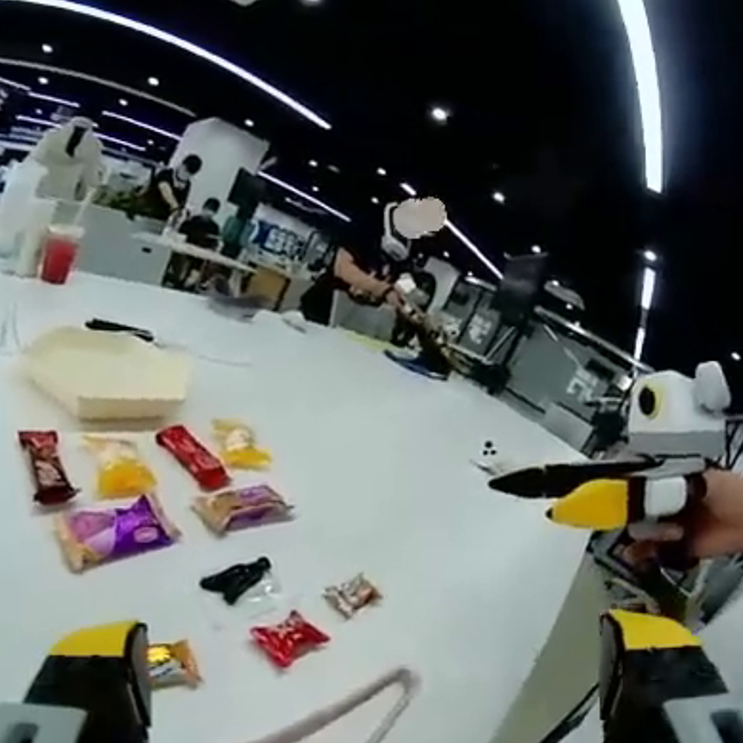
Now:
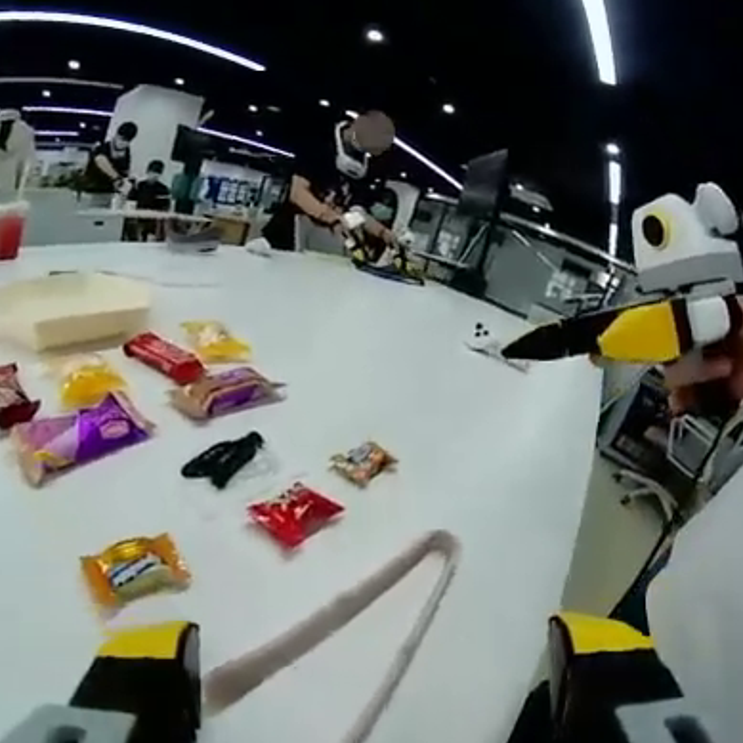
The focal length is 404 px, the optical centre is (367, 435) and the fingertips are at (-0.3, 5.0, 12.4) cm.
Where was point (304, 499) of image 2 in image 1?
[298, 629]
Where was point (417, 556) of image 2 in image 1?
[382, 685]
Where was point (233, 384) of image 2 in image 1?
[252, 504]
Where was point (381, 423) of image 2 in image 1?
[374, 547]
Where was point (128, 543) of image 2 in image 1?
[157, 648]
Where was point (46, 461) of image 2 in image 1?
[86, 555]
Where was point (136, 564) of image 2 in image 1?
[161, 666]
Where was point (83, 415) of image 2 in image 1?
[120, 516]
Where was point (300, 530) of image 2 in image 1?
[292, 653]
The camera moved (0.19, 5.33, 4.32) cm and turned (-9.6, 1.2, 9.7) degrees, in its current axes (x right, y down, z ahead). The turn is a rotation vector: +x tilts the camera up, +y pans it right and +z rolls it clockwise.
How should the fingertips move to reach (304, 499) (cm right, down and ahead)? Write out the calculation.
Same point in image 1: (298, 629)
Lens distortion: too large to triangulate
Depth ~ 20.1 cm
Right of the camera = (x - centre x) * depth / focal length = (304 - 367) * 20.1 / 404 = -3.1 cm
Down from the camera = (y - centre y) * depth / focal length = (499 - 435) * 20.1 / 404 = 3.2 cm
Offset = (right, down, depth) - fingertips = (-3.1, 3.2, 20.1) - (-0.3, 5.0, 12.4) = (-2.8, -1.8, 7.7) cm
Is that point where the fingertips would close? no
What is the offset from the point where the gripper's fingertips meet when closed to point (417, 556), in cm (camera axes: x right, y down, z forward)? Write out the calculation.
Same point in image 1: (382, 685)
Lens distortion: too large to triangulate
Depth ~ 20.0 cm
Right of the camera ~ 2.5 cm
Down from the camera ~ 6.2 cm
Offset = (right, down, depth) - fingertips = (2.5, 6.2, 20.0) - (-0.3, 5.0, 12.4) = (2.8, 1.2, 7.6) cm
Is that point where the fingertips would close? no
